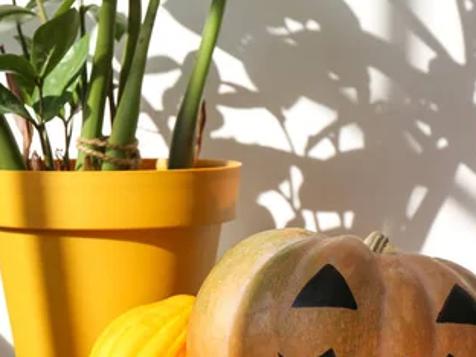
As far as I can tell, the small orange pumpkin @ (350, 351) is 1.16 metres from the camera.
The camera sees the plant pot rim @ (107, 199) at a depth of 1.33 metres.
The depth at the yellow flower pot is 1.35 metres.
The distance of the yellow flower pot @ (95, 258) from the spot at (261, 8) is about 0.42 metres.
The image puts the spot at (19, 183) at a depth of 1.35 metres.
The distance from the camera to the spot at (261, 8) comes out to 1.67 metres.
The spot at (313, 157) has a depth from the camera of 1.69 metres.
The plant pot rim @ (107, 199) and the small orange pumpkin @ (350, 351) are 0.26 metres apart.
